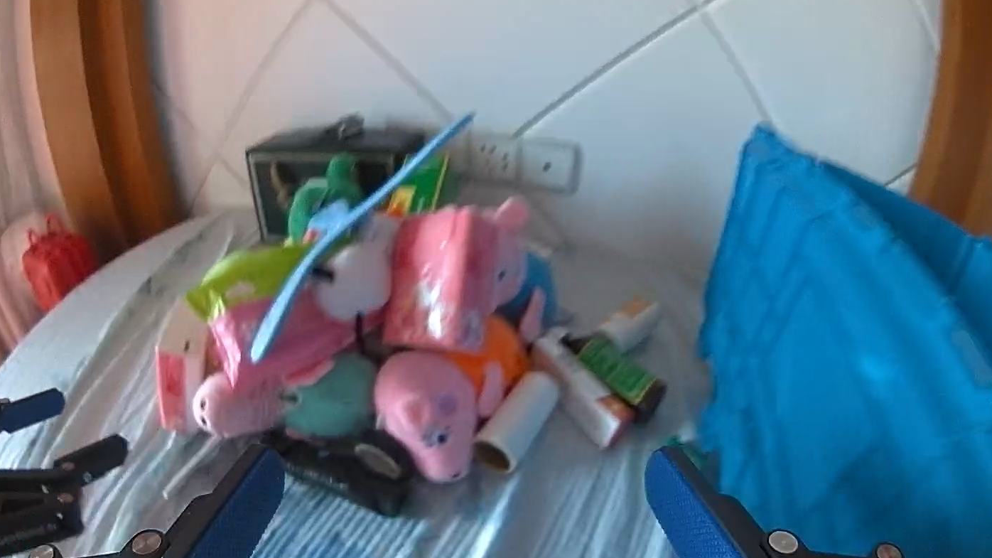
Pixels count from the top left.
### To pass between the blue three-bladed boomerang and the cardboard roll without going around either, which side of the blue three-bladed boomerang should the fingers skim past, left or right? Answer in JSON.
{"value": "right"}

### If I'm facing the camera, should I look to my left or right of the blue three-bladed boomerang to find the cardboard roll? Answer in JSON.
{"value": "left"}

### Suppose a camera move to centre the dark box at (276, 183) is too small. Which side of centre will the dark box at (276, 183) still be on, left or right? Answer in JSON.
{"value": "left"}

